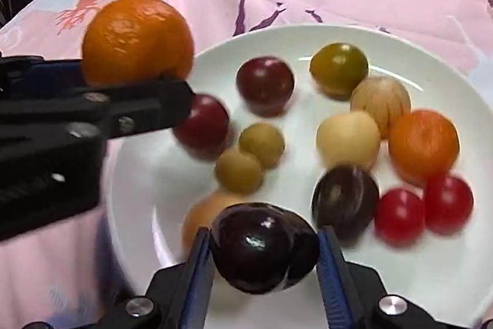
> Suppose the greenish-yellow fruit seen at (x=337, y=70) gets flicked horizontally so it leaves the picture as soon as possible. Does it go left or right?
right
> With y measured upward from the image's bottom edge, which of the greenish-yellow fruit seen at (x=337, y=70) or the dark plum seen at (x=264, y=247) comes first when sorting by y descending?
the greenish-yellow fruit
> Which wording, farther from or closer to, turns 'the dark plum seen at (x=264, y=247) is ___ the lens than the greenish-yellow fruit seen at (x=337, y=70)' into a correct statement?
closer to
